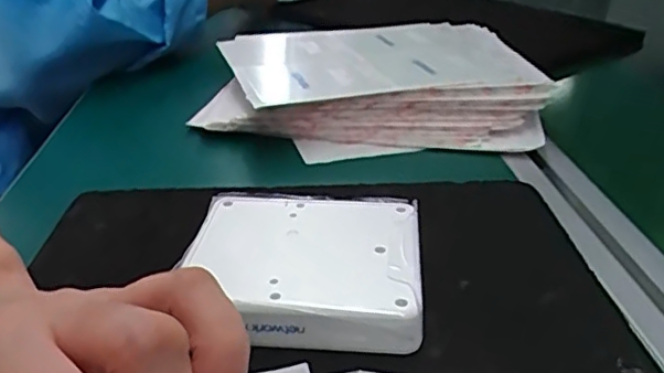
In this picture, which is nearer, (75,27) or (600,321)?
(600,321)

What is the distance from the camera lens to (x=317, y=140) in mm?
425

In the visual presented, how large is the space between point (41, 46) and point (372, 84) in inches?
10.78

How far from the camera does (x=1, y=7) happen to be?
0.503 meters

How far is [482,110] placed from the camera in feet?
1.382

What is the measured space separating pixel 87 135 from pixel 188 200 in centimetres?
17.8

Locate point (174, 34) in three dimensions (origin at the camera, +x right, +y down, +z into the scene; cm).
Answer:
(-14.1, -13.6, 57.5)

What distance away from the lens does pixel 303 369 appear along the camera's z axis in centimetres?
20.0

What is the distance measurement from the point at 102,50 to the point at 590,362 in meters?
0.439

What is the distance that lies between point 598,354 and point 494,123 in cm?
21.8

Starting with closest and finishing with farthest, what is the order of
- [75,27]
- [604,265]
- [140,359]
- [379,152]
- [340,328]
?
[140,359]
[340,328]
[604,265]
[379,152]
[75,27]

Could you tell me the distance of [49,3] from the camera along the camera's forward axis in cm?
49.8

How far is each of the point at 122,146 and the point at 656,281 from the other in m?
0.349

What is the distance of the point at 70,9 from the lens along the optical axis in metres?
0.497

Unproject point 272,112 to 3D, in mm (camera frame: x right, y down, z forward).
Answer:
(-38, -48, 417)

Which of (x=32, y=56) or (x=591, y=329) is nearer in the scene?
(x=591, y=329)

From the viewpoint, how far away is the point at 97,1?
51.1 centimetres

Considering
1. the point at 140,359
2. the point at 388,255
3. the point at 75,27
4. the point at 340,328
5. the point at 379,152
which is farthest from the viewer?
the point at 75,27

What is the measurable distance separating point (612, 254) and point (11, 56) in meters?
0.463

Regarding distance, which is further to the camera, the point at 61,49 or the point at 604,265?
the point at 61,49

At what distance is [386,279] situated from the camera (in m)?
0.247

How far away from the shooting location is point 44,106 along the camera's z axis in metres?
0.535

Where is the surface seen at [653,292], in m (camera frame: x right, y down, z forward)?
(0.139, 0.046, 0.278)
